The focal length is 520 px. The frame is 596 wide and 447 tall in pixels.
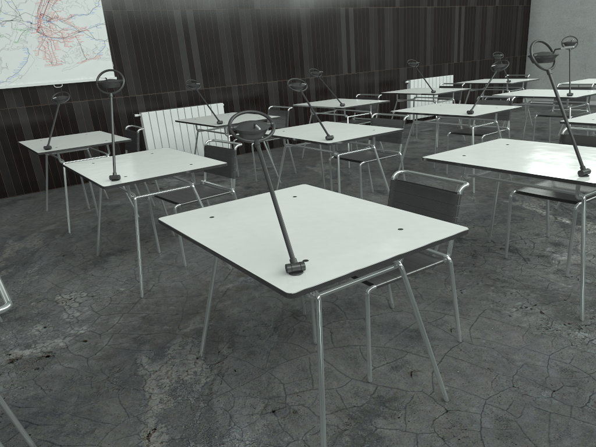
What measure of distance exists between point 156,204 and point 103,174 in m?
1.88

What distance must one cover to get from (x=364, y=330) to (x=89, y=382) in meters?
1.19

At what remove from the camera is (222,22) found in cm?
628

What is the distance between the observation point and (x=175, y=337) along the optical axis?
7.91 ft

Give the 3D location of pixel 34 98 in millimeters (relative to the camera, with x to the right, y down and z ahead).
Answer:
(-2690, -1281, 5271)

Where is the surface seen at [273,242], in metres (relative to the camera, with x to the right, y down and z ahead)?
(-0.08, 0.06, 1.63)

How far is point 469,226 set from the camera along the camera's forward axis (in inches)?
141

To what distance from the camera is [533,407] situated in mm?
1807

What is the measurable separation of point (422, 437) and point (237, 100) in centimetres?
554

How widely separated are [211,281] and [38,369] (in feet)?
2.93

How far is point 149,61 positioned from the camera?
19.2ft

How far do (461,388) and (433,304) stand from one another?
2.15ft

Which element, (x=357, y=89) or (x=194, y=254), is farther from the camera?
(x=357, y=89)

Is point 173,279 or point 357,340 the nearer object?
point 357,340

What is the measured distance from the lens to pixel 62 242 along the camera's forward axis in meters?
3.83

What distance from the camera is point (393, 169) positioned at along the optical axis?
539cm

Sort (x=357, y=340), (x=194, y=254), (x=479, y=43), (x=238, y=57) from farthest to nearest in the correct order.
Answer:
(x=479, y=43) > (x=238, y=57) > (x=194, y=254) > (x=357, y=340)

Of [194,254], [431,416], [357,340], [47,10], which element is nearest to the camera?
[431,416]

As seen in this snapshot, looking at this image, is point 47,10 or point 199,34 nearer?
point 47,10

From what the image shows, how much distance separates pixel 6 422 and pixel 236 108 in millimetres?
5217

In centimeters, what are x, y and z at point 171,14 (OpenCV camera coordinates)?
(-145, -239, 590)

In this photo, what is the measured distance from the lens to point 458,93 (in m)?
6.88

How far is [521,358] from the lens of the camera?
2.08 meters
